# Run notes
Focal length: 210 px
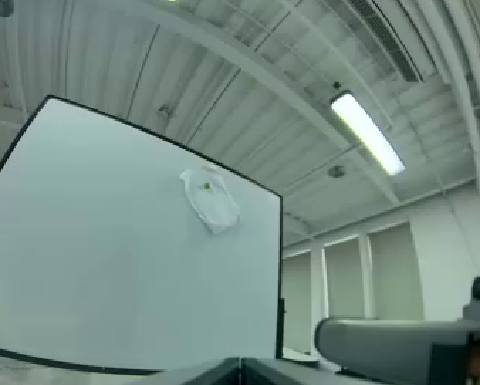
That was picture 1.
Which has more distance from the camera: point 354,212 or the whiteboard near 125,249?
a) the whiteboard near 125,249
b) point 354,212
b) point 354,212
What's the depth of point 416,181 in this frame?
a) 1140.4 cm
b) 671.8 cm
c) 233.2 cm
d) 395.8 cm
c) 233.2 cm
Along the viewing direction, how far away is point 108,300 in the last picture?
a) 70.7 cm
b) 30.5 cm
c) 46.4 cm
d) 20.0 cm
c) 46.4 cm
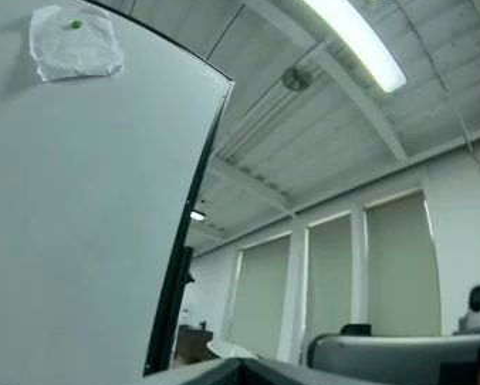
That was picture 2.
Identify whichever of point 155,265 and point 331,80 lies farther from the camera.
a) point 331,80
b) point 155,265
a) point 331,80
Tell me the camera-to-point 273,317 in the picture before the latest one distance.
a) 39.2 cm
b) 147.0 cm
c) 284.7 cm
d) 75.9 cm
d) 75.9 cm
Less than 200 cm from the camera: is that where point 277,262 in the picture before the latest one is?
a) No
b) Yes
b) Yes
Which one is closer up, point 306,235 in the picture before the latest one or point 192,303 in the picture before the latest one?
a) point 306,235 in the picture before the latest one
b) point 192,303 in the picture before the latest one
b) point 192,303 in the picture before the latest one
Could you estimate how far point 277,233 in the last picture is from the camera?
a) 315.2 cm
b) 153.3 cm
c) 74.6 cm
a) 315.2 cm
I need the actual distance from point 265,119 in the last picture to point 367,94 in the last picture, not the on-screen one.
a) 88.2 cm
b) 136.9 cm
a) 88.2 cm
